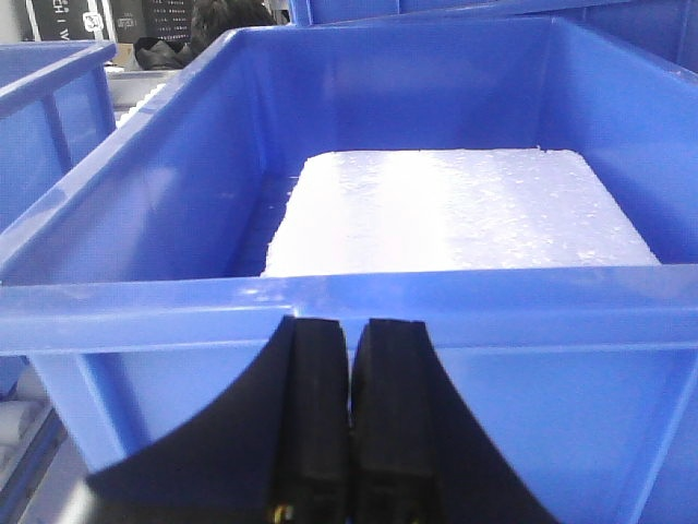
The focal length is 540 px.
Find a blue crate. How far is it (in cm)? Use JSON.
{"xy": [328, 296], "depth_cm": 15.4}
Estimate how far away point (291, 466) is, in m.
0.073
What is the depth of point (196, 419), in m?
0.077
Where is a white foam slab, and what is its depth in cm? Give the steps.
Pixel: (458, 209)
Endpoints: (284, 215), (617, 204)
Size in pixels = sqrt((617 - 284)**2 + (215 - 204)**2) = 333 px
Physical size ~ 23.6 cm
Distance = focal length * physical size / size in pixels = 540 * 23.6 / 333 = 38.3 cm
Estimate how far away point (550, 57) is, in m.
0.551
